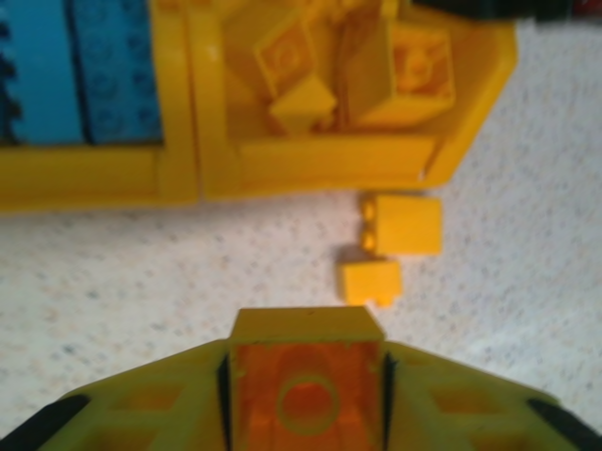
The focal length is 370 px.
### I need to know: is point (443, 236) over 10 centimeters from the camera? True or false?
True.

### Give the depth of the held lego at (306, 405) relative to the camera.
7.6 centimeters.

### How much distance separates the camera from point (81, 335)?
16.9 centimeters.

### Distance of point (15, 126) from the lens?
13.6 centimeters.

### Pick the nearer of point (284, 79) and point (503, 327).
Point (284, 79).

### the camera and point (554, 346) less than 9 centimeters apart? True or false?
False.

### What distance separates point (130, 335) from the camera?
17.4 centimeters.

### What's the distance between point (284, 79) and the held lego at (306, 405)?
13.9 centimeters.

